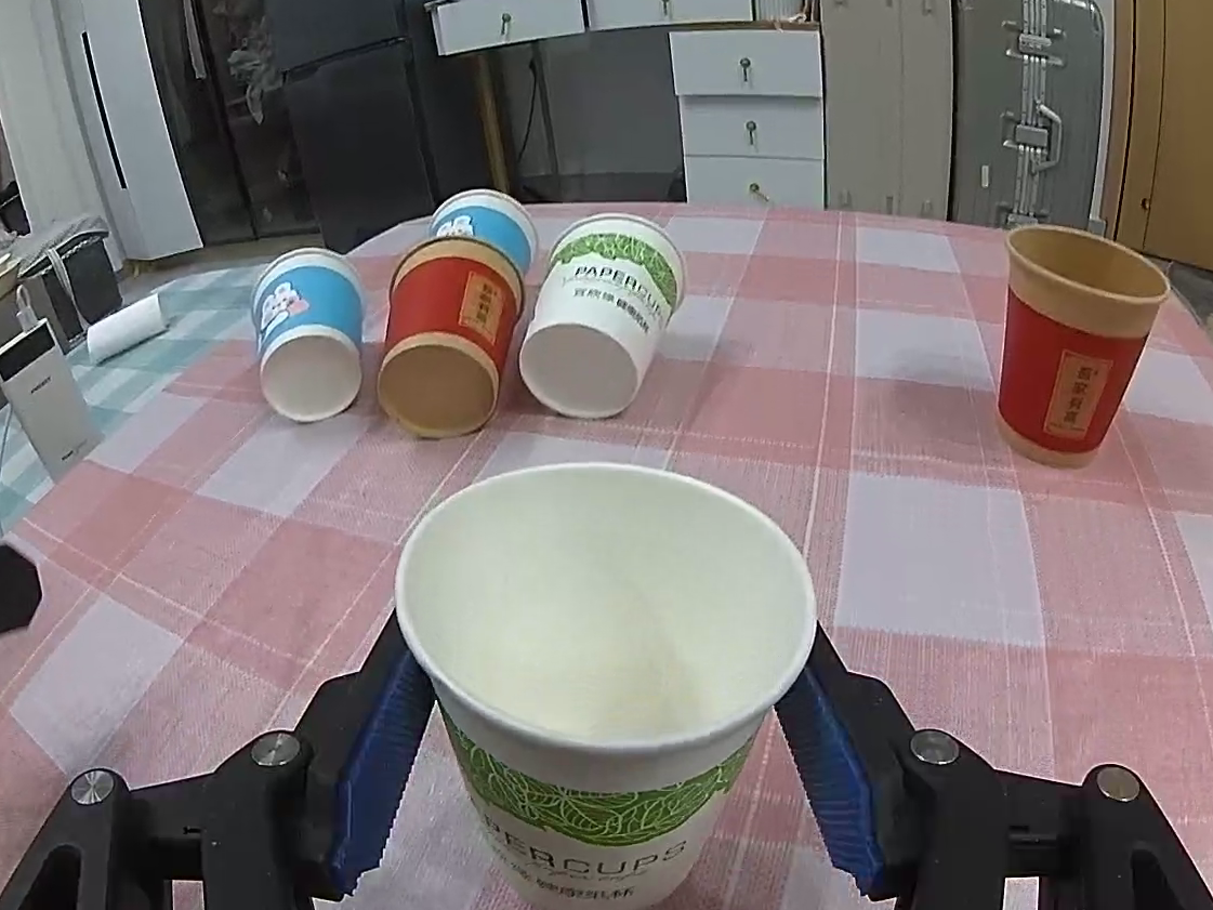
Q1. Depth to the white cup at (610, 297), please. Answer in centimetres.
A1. 28.0

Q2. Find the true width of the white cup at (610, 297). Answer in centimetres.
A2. 5.8

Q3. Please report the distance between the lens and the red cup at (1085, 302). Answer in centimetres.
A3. 18.5

